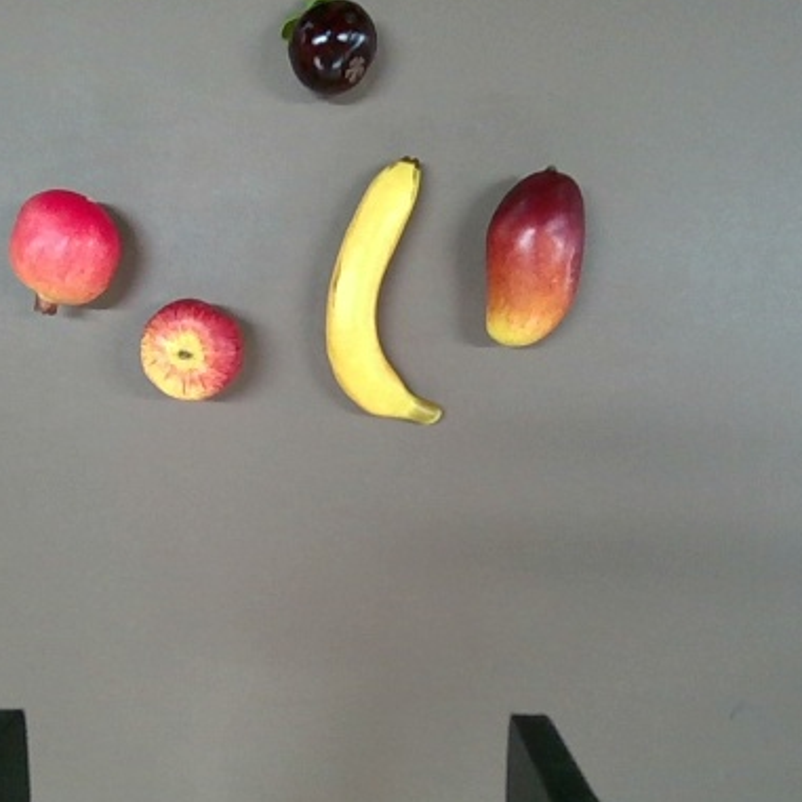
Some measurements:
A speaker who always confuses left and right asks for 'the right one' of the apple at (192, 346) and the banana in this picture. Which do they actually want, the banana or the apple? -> the apple
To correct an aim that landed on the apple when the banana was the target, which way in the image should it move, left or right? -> right
